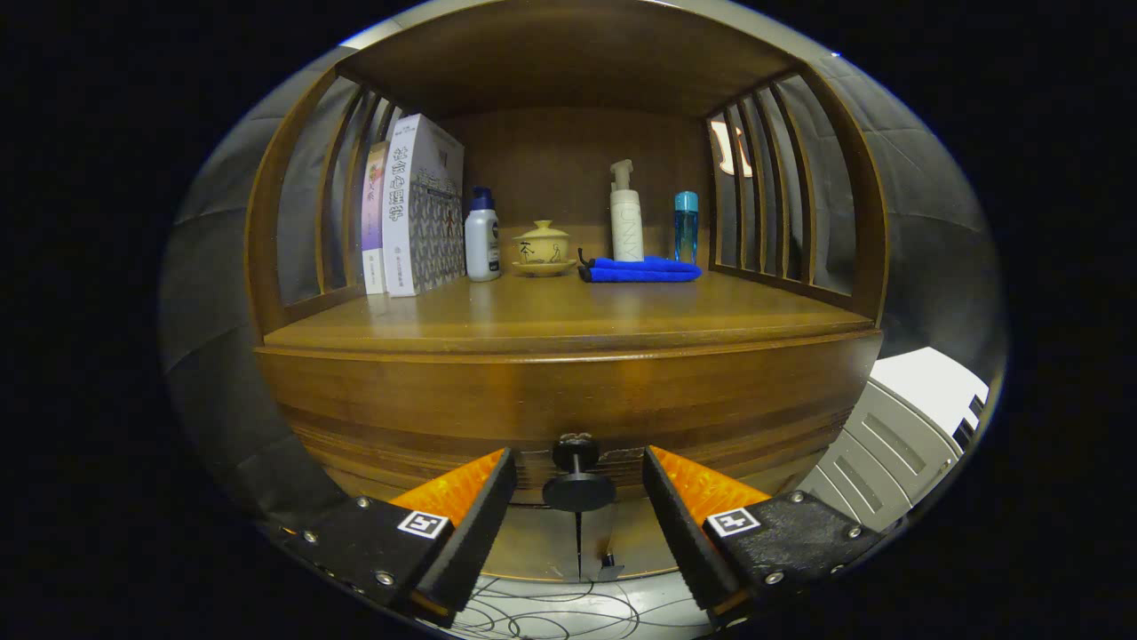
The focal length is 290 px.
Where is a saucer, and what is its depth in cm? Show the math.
Pixel: (538, 269)
Edges: (518, 269), (571, 267)
Size in the image = √((571 − 518)² + (269 − 267)²) = 53 px
Actual size ≈ 6.9 cm
Depth = focal length × actual size / size in the image = 290 × 6.9 / 53 = 37.8 cm
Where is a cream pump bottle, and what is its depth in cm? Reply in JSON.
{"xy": [625, 198], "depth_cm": 36.5}
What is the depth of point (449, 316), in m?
0.188
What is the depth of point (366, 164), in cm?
23.5
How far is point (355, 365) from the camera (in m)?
0.135
